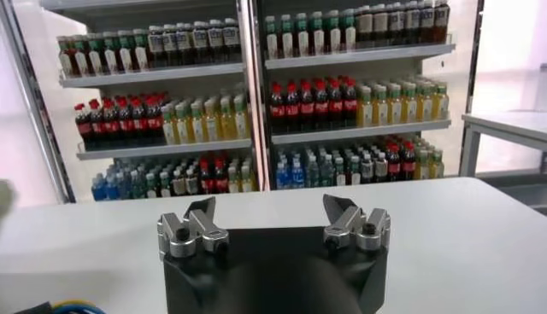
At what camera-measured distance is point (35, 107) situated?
6.071 feet

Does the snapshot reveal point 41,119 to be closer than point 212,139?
No

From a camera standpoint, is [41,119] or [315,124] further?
[41,119]

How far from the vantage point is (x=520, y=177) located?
2060mm

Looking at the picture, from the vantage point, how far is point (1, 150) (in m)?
1.915

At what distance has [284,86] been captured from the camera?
1.522m

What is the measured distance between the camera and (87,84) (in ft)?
4.262

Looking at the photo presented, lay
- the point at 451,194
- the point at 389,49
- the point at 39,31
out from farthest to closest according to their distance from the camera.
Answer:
the point at 39,31
the point at 389,49
the point at 451,194

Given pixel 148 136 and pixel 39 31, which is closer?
pixel 148 136

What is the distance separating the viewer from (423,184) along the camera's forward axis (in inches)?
22.35

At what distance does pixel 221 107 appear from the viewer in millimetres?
1374

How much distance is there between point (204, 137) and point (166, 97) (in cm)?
34.4

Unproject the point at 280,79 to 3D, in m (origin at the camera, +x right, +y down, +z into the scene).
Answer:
(0.023, -0.427, 1.524)

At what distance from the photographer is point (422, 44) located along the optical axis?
1.293 metres

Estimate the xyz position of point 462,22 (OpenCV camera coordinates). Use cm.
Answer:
(97.6, -71.1, 145.2)

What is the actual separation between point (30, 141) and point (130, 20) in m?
1.209

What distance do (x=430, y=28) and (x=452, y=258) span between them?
124.9 cm

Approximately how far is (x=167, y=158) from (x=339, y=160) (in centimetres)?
97.8

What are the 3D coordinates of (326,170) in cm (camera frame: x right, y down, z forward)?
(24.8, 5.9, 138.0)

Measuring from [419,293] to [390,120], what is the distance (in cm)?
114.5

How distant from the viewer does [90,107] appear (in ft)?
4.617

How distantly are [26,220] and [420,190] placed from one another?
0.767 m

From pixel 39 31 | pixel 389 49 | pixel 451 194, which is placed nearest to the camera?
pixel 451 194
